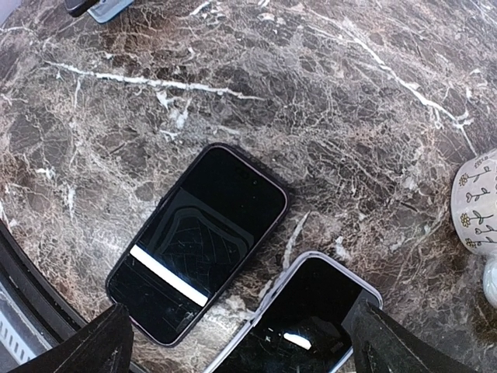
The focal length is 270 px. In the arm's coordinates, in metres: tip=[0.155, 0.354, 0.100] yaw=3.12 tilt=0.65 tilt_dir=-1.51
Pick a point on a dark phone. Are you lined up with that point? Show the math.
Dark phone: at (221, 209)
Going straight down, the gripper lands at: (250, 285)
Offset right in the image ≈ -0.020 m
Offset up in the image ≈ 0.055 m
Image right, in the arm's axes = (cos(yaw), sin(yaw)) = (cos(3.12), sin(3.12)) = (-1.000, 0.022)
Image up, in the arm's axes = (-sin(yaw), cos(yaw)) = (-0.022, -1.000)
Move = offset right · image right + offset up · image up = -0.020 · (-1.000, 0.022) + 0.055 · (-0.022, -1.000) = (0.019, -0.055) m
Goal = tip + move = (0.155, 0.354) + (0.019, -0.055) = (0.174, 0.299) m
Length of the move = √(0.019² + (-0.055)²) = 0.058 m
Lined up (within 0.02 m)? 0.058 ≥ 0.02, so no
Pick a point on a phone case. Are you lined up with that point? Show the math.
Phone case: at (225, 147)
Going straight down, the gripper lands at: (250, 285)
Offset right in the image ≈ -0.017 m
Offset up in the image ≈ 0.099 m
Image right, in the arm's axes = (cos(yaw), sin(yaw)) = (cos(3.12), sin(3.12)) = (-1.000, 0.022)
Image up, in the arm's axes = (-sin(yaw), cos(yaw)) = (-0.022, -1.000)
Move = offset right · image right + offset up · image up = -0.017 · (-1.000, 0.022) + 0.099 · (-0.022, -1.000) = (0.015, -0.099) m
Goal = tip + move = (0.155, 0.354) + (0.015, -0.099) = (0.170, 0.255) m
Length of the move = √(0.015² + (-0.099)²) = 0.100 m
Lined up (within 0.02 m)? 0.100 ≥ 0.02, so no
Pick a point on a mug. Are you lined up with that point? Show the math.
Mug: at (474, 198)
Going straight down, the gripper lands at: (250, 285)
Offset right in the image ≈ 0.165 m
Offset up in the image ≈ 0.053 m
Image right, in the arm's axes = (cos(yaw), sin(yaw)) = (cos(3.12), sin(3.12)) = (-1.000, 0.022)
Image up, in the arm's axes = (-sin(yaw), cos(yaw)) = (-0.022, -1.000)
Move = offset right · image right + offset up · image up = 0.165 · (-1.000, 0.022) + 0.053 · (-0.022, -1.000) = (-0.166, -0.049) m
Goal = tip + move = (0.155, 0.354) + (-0.166, -0.049) = (-0.011, 0.305) m
Length of the move = √((-0.166)² + (-0.049)²) = 0.173 m
Lined up (within 0.02 m)? 0.173 ≥ 0.02, so no
